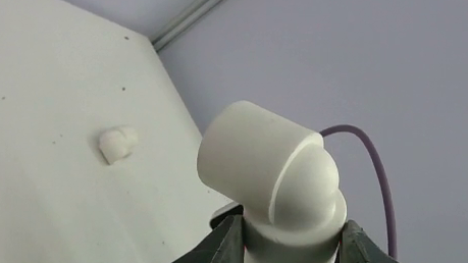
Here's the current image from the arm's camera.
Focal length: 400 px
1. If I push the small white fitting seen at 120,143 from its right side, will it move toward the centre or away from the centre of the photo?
Away from the centre.
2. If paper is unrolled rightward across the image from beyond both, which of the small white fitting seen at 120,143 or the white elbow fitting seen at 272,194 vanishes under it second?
The white elbow fitting.
